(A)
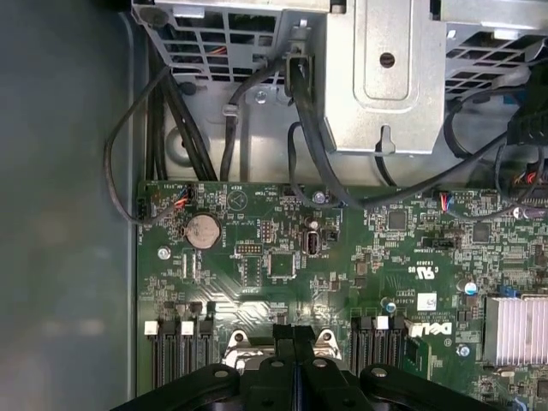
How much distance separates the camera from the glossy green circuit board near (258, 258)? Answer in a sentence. From the viewpoint of this photo, the glossy green circuit board near (258, 258) is 214 millimeters away.
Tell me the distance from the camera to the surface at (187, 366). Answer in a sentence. Measured from the camera, the surface at (187, 366) is 207 millimeters away.
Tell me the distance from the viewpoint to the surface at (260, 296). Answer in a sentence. The camera sees the surface at (260, 296) at a depth of 215 millimeters.
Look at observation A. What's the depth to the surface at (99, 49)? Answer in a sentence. From where the picture was taken, the surface at (99, 49) is about 156 millimeters away.
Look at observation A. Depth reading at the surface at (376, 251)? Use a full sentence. The distance from the camera to the surface at (376, 251) comes out to 220 millimeters.
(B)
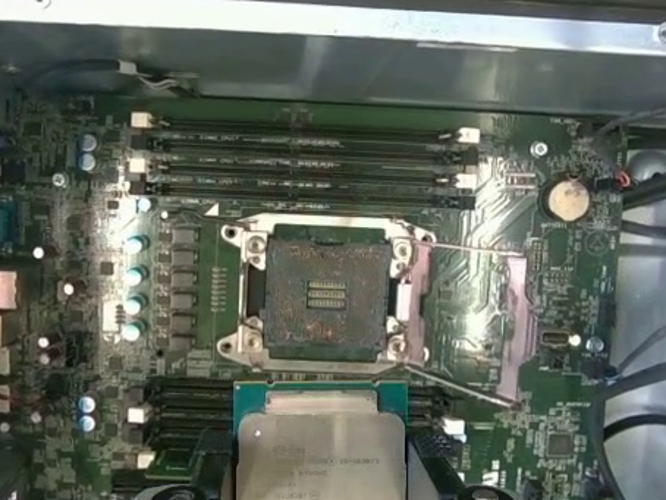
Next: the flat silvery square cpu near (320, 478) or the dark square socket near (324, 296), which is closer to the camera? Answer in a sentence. Looking at the flat silvery square cpu near (320, 478) and the dark square socket near (324, 296), what sits nearer the lens is the flat silvery square cpu.
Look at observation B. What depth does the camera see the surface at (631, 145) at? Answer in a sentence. The camera sees the surface at (631, 145) at a depth of 305 millimeters.
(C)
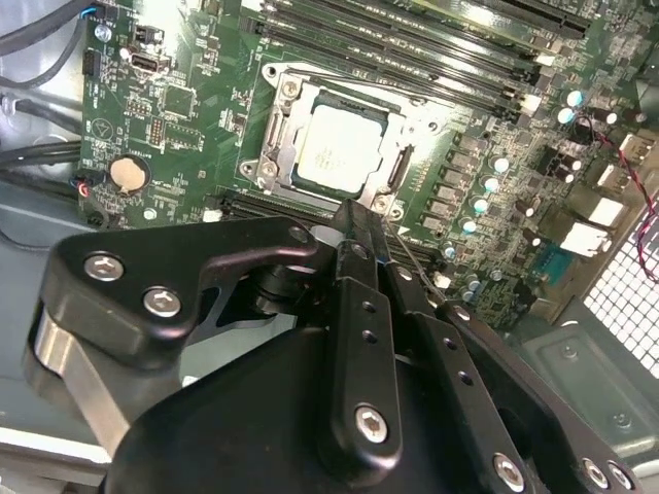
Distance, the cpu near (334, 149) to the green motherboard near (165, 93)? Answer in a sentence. Going straight from the cpu near (334, 149) to the green motherboard near (165, 93) covers 99 millimeters.
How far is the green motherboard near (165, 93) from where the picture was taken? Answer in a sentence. The range from the camera to the green motherboard near (165, 93) is 225 millimeters.
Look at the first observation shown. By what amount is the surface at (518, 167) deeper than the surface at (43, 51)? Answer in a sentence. Seen from the camera, the surface at (518, 167) lies further off than the surface at (43, 51) by about 113 millimeters.
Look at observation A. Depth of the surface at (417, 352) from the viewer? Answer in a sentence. The distance from the camera to the surface at (417, 352) is 200 millimeters.
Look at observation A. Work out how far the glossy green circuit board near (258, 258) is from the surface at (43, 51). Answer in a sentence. A string stretched from the glossy green circuit board near (258, 258) to the surface at (43, 51) would measure 148 millimeters.
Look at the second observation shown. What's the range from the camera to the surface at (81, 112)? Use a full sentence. The distance from the camera to the surface at (81, 112) comes out to 265 millimeters.
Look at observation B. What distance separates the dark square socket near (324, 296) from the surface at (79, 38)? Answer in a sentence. Between the dark square socket near (324, 296) and the surface at (79, 38), the distance is 158 millimeters.
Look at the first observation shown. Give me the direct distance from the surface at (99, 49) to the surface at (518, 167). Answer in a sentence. The actual distance between the surface at (99, 49) and the surface at (518, 167) is close to 260 millimeters.
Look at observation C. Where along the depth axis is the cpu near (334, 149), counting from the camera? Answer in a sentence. The estimated depth of the cpu near (334, 149) from the camera is 231 millimeters.
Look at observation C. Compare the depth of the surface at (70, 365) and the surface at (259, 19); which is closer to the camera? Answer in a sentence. Weighing the surface at (70, 365) against the surface at (259, 19) for camera distance, the nearer is the surface at (70, 365).
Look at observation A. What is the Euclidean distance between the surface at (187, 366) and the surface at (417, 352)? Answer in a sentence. The straight-line distance between the surface at (187, 366) and the surface at (417, 352) is 139 millimeters.
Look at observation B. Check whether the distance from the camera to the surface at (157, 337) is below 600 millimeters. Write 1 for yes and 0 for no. 1
